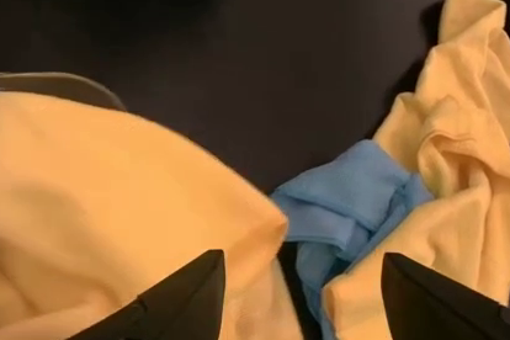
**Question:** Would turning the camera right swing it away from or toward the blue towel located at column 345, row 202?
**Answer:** toward

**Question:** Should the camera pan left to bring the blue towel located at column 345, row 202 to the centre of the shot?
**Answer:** no

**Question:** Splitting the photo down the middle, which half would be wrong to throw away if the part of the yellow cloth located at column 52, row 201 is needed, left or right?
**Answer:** left

